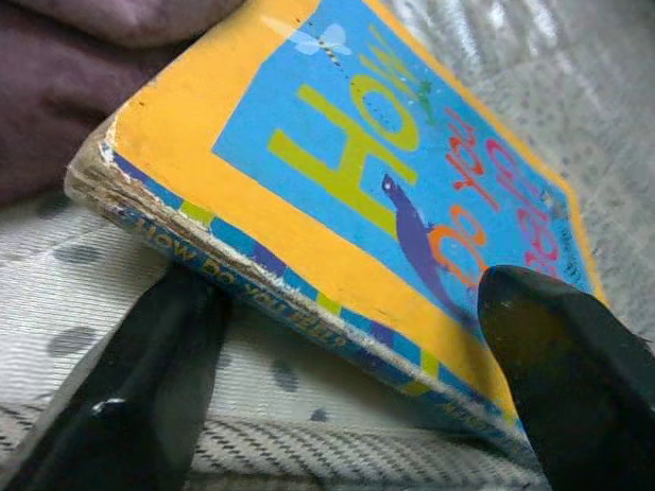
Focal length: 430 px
[INFO] camera-to-point at (315,428) distance: 8.9 cm
[INFO] the point at (498,142) camera distance: 20.3 cm
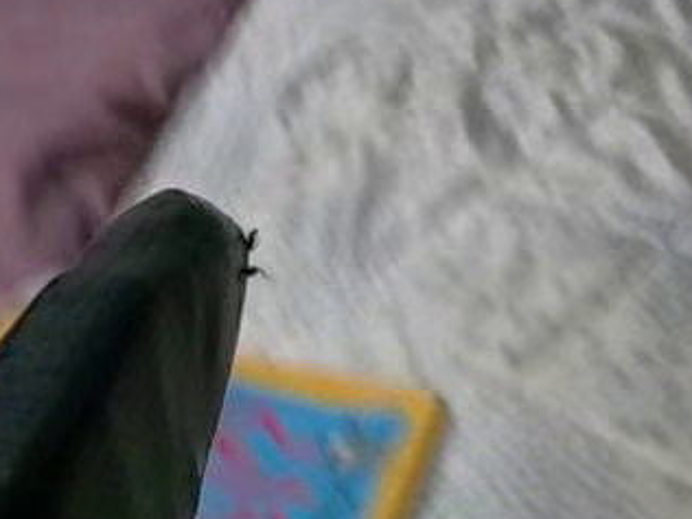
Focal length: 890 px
[INFO] camera-to-point at (263,66) distance: 60.9 cm
[INFO] the point at (360,143) camera distance: 49.7 cm
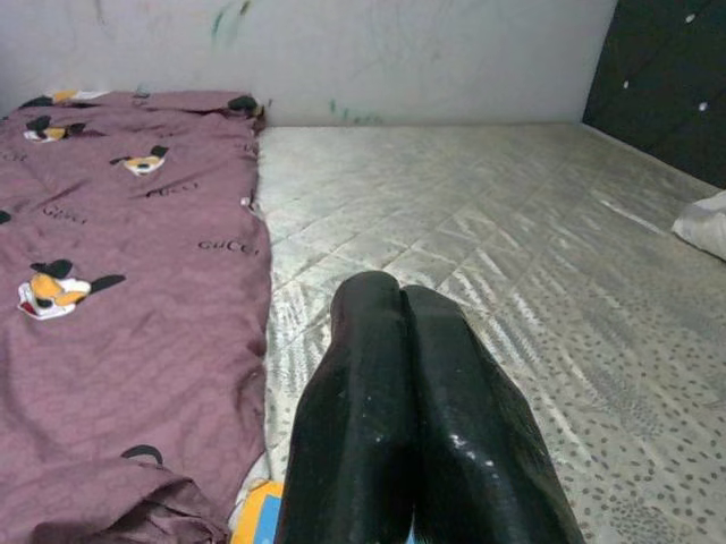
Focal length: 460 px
[INFO] camera-to-point at (273,128) distance: 135.8 cm
[INFO] the point at (241,162) camera distance: 102.6 cm
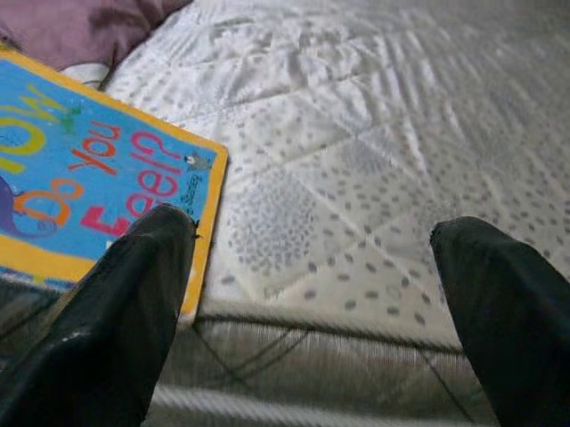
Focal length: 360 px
[INFO] camera-to-point at (382,106) distance: 44.2 cm
[INFO] the point at (9,318) camera distance: 21.8 cm
